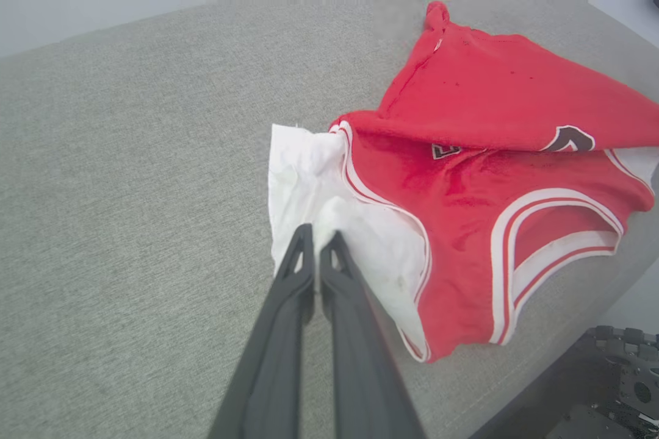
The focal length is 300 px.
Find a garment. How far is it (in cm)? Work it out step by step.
Position in the image: (498, 156)
Edge pixels: (400, 71), (589, 255)
Apparent size = sqrt((589 - 400)^2 + (255 - 71)^2) = 264 px
Actual size: about 22.6 cm
Distance = focal length * actual size / apparent size = 300 * 22.6 / 264 = 25.7 cm
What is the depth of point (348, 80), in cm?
28.4
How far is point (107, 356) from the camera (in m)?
0.163
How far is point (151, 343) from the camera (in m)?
0.169
